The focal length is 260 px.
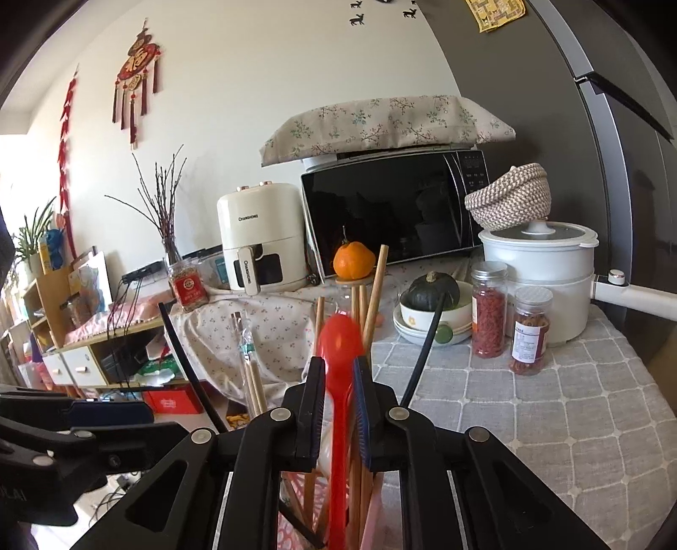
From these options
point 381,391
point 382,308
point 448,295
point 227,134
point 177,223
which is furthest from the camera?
point 177,223

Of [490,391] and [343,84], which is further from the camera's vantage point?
[343,84]

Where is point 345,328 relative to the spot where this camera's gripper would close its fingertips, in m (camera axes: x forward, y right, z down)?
(-0.002, 0.001, -0.021)

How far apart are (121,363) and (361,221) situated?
0.97m

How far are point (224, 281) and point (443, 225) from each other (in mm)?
624

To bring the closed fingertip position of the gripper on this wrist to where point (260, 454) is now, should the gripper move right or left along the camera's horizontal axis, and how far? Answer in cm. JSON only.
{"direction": "left", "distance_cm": 2.3}

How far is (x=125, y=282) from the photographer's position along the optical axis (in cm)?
82.1

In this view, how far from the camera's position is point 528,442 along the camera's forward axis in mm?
199

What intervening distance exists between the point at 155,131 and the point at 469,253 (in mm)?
1248

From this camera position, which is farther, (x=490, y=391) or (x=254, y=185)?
(x=254, y=185)

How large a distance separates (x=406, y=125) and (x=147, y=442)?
631mm

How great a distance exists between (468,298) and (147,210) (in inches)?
44.86

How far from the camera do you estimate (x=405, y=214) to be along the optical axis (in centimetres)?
55.3

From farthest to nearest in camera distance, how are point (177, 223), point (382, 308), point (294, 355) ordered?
1. point (177, 223)
2. point (294, 355)
3. point (382, 308)

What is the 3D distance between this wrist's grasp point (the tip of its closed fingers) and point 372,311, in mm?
34

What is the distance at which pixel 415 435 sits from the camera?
0.217 feet

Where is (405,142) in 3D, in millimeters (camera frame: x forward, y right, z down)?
(484, 140, -339)

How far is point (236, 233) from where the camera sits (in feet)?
2.00

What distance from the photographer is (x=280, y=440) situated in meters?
0.07

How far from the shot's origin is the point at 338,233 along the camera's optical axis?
1.840ft

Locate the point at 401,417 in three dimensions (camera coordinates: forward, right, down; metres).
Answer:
(0.075, 0.019, 0.038)

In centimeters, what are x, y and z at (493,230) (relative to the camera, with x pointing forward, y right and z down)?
(38.8, 26.5, -11.7)

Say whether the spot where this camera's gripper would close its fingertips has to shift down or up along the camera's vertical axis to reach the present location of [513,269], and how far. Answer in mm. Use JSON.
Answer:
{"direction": "up", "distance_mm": 78}

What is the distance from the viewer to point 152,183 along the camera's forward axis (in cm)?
78.8

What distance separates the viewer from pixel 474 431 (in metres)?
0.07

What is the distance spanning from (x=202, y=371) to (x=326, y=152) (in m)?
0.64

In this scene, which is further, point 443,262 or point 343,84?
point 343,84
